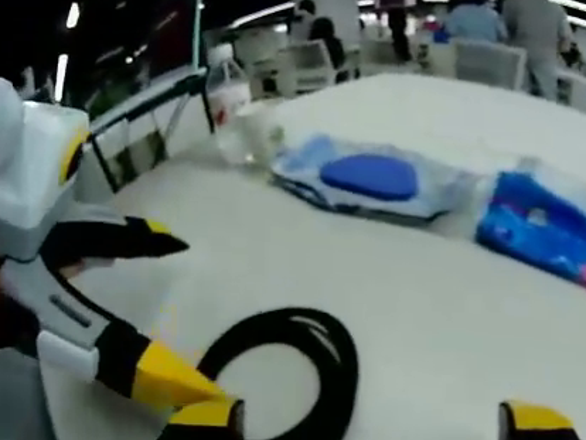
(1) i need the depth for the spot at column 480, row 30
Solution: ~178.7cm.
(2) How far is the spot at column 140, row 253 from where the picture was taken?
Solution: ~22.2cm.
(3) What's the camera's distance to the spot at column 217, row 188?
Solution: ~38.6cm.
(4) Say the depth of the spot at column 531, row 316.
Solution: ~14.1cm.
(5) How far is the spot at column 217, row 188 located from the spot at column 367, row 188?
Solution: ~19.9cm.
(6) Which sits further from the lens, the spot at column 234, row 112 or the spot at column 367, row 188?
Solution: The spot at column 234, row 112.
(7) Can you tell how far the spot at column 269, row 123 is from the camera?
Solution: ~35.7cm.
